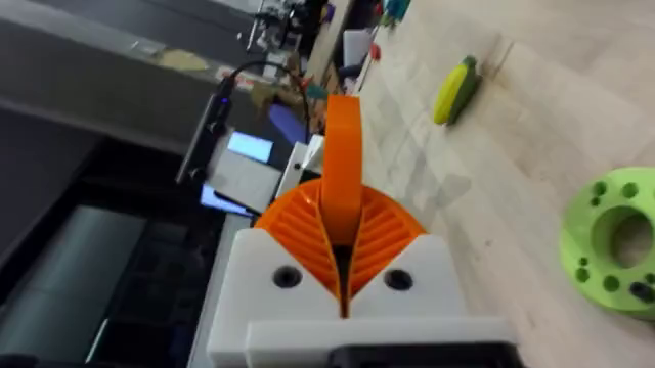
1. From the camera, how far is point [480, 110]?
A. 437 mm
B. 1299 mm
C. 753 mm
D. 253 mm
A
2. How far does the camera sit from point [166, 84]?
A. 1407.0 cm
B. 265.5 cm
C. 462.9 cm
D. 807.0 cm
B
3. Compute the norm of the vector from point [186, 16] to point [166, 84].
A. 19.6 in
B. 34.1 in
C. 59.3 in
B
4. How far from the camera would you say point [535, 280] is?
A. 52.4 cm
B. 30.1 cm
B
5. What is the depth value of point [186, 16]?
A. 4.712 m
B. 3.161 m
B
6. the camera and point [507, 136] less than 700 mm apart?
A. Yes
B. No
A
